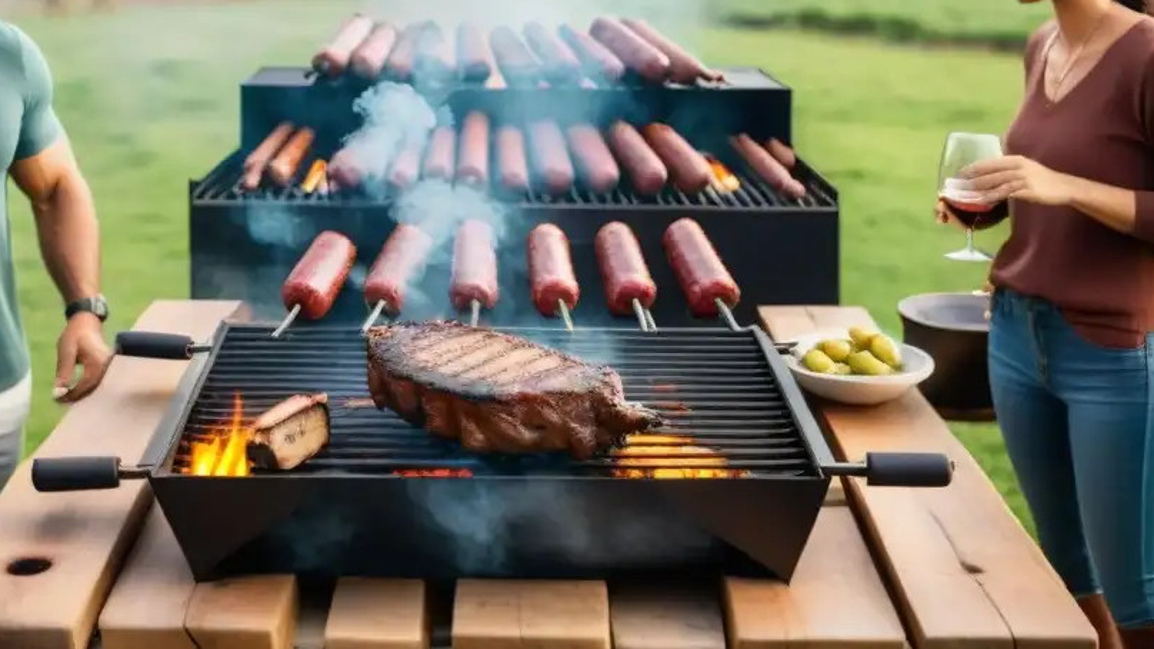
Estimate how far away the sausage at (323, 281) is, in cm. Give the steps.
Edge pixels: (344, 234), (300, 316)
Actual span ≈ 24.8 cm
Apparent span = sqrt((344 - 300)^2 + (316 - 234)^2) = 93 px
Focal length ≈ 1350 px
Depth = focal length * actual span / apparent span = 1350 * 24.8 / 93 = 360.0 cm
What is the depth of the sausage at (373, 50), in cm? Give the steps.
Edge pixels: (386, 22), (360, 76)
Actual span ≈ 22.6 cm
Apparent span = sqrt((386 - 360)^2 + (76 - 22)^2) = 60 px
Depth = focal length * actual span / apparent span = 1350 * 22.6 / 60 = 508.5 cm
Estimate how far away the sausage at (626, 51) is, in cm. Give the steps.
Edge pixels: (591, 22), (667, 78)
Actual span ≈ 35.9 cm
Apparent span = sqrt((667 - 591)^2 + (78 - 22)^2) = 94 px
Depth = focal length * actual span / apparent span = 1350 * 35.9 / 94 = 515.6 cm
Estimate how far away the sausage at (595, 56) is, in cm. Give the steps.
Edge pixels: (561, 25), (618, 80)
Actual span ≈ 31.3 cm
Apparent span = sqrt((618 - 561)^2 + (80 - 25)^2) = 79 px
Depth = focal length * actual span / apparent span = 1350 * 31.3 / 79 = 534.9 cm
